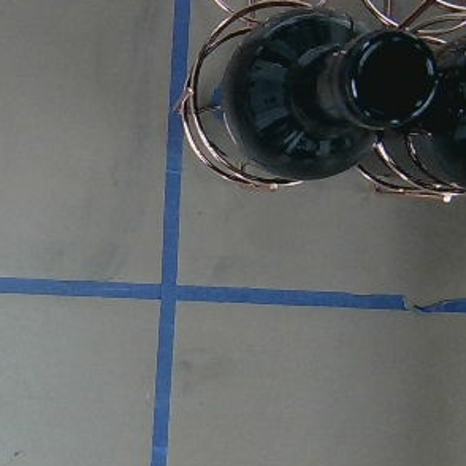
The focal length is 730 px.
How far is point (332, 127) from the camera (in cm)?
27.5
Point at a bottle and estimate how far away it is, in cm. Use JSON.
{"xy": [316, 83], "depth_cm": 24.9}
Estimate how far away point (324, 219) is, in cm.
46.6
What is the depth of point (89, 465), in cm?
47.6
